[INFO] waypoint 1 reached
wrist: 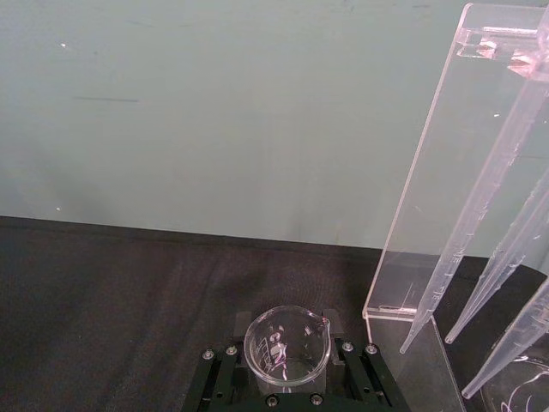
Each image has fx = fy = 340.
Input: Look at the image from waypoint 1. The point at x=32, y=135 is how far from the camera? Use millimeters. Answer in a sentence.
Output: It's roughly 669 millimetres from the lens.
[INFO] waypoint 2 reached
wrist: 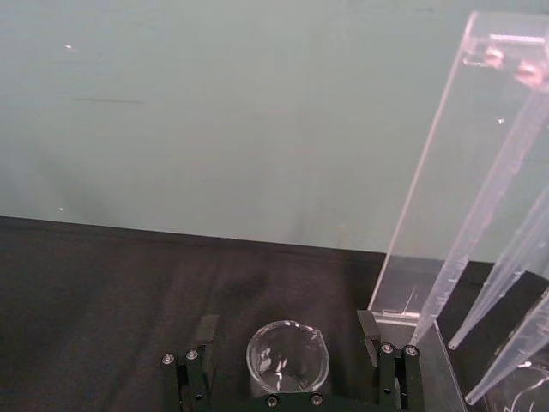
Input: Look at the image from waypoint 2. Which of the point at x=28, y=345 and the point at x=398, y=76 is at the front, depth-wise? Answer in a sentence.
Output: The point at x=28, y=345 sits closer.
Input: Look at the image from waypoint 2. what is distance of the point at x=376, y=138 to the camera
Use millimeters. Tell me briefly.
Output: Approximately 622 millimetres.
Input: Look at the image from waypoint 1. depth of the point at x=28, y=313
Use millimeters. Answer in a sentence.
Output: It's 225 millimetres away.
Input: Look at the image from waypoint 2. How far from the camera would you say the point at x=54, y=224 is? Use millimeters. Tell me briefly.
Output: Around 298 millimetres.
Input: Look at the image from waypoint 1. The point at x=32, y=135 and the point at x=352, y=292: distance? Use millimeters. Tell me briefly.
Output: About 714 millimetres, straight-line.
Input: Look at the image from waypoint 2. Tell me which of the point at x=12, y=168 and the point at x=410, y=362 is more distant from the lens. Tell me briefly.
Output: The point at x=12, y=168.
